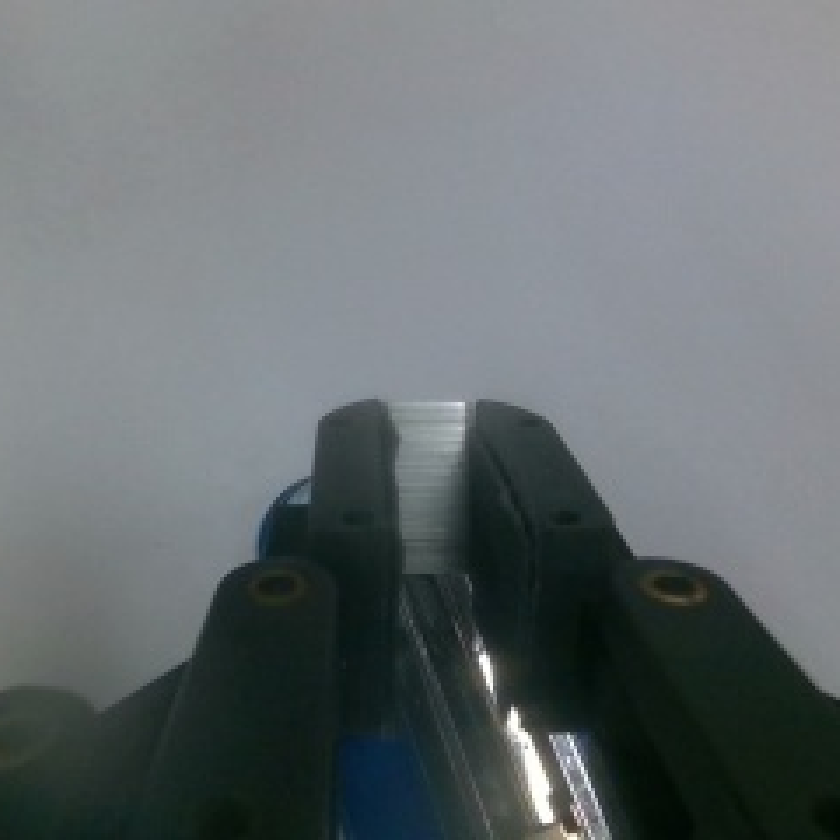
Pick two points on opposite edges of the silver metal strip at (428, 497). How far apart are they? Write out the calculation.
Physical span ≈ 2.4 cm
Edge pixels: (428, 404), (428, 572)
Span in the image = 572 - 404 = 168 px
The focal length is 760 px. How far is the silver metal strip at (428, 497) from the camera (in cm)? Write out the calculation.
Distance from the camera = focal length × physical span / span in the image = 760 × 2.4 / 168 = 10.9 cm
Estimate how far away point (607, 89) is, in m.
0.21
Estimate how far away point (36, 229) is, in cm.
19.6
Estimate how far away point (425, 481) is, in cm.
10.4
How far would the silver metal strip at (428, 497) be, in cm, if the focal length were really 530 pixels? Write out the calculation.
Distance from the camera = focal length × physical span / span in the image = 530 × 2.4 / 168 = 7.6 cm
